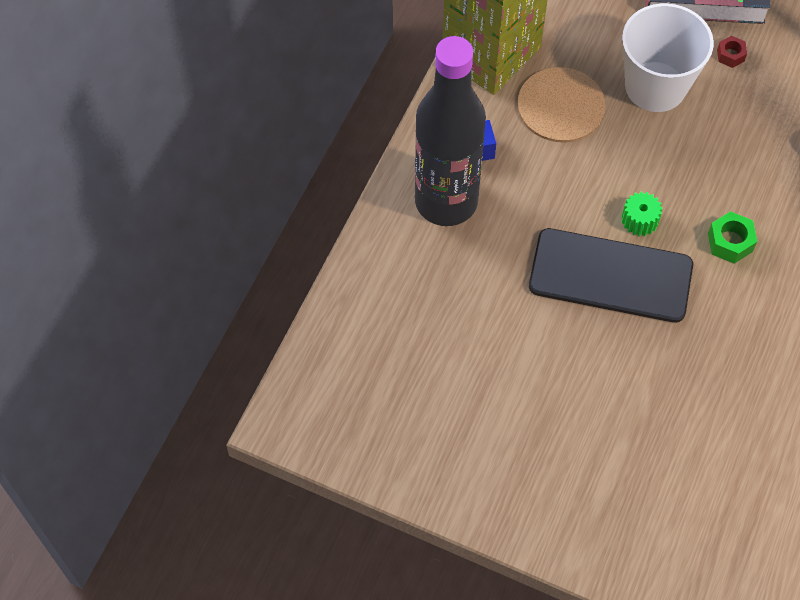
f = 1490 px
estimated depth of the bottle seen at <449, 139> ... 4 ft
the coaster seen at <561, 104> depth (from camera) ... 5 ft
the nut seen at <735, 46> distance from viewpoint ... 5 ft
